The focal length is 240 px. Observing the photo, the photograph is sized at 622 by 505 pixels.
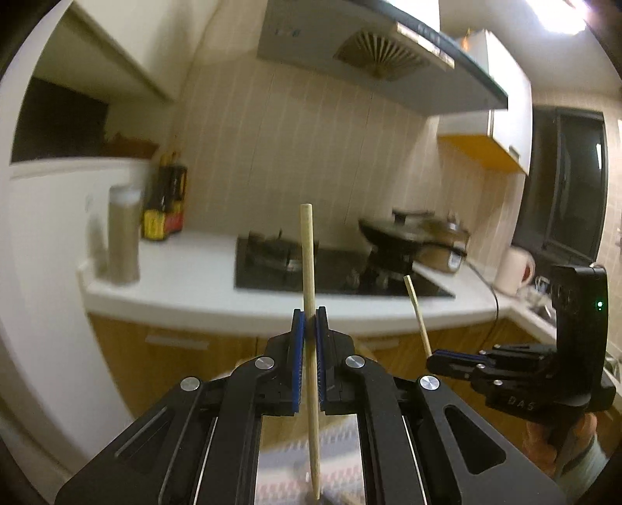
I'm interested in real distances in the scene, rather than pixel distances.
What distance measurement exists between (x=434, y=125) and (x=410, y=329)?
1.097m

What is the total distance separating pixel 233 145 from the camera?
0.843 meters

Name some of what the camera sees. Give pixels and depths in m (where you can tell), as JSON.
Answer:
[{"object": "pale wooden chopstick", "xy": [308, 256]}, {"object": "white kettle", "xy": [513, 268], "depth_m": 0.864}, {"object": "black gas hob", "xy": [334, 272], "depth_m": 0.736}, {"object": "range hood", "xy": [369, 58], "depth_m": 0.629}, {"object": "rice cooker", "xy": [447, 241]}, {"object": "white counter", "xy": [194, 288], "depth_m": 0.474}]

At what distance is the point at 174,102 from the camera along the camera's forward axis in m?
0.690

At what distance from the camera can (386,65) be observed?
0.639m

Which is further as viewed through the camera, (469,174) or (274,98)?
(469,174)

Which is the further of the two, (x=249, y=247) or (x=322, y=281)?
(x=249, y=247)

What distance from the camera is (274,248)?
2.356 feet

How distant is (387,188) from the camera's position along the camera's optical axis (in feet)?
3.563

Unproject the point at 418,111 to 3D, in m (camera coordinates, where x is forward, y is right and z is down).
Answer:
(0.976, 0.559, -0.746)

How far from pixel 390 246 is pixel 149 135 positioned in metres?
1.029

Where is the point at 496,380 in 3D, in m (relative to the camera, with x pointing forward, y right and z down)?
(0.112, 0.130, 0.087)

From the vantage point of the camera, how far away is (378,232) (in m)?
0.792

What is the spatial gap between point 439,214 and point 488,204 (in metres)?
0.440

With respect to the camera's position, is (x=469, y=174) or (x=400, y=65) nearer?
(x=400, y=65)

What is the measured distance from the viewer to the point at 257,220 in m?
0.976

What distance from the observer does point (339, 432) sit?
0.331 m

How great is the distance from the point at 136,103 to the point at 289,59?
661 mm
